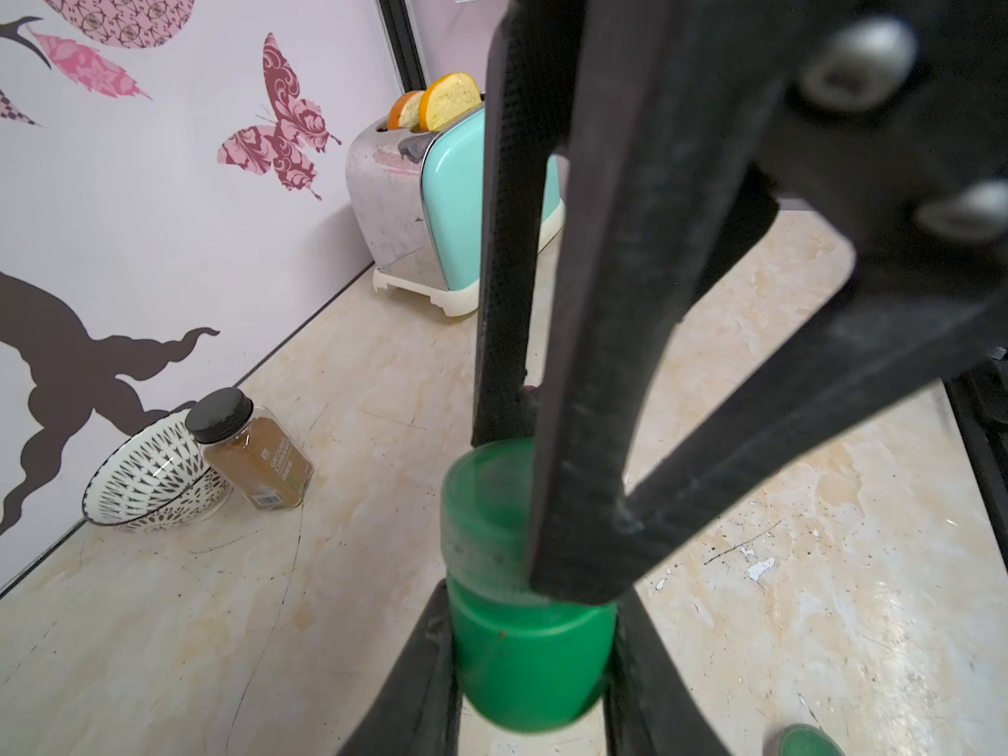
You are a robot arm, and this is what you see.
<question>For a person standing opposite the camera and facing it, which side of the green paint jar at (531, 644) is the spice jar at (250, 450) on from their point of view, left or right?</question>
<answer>right</answer>
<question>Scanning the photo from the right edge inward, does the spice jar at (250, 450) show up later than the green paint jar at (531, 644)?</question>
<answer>yes</answer>
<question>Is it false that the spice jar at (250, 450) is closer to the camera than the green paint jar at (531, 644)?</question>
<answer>yes</answer>
